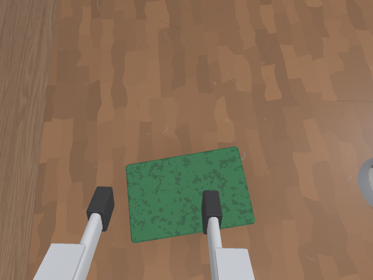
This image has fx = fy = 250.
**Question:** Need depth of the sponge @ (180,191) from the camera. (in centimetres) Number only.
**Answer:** 18.4

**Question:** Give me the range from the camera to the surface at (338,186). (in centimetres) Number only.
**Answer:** 20.2

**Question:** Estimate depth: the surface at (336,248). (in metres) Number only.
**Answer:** 0.188

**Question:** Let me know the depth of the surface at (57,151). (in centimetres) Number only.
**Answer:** 23.2

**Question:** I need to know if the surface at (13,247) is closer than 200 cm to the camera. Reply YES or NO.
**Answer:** YES

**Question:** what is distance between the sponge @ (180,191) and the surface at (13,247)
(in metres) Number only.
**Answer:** 1.290

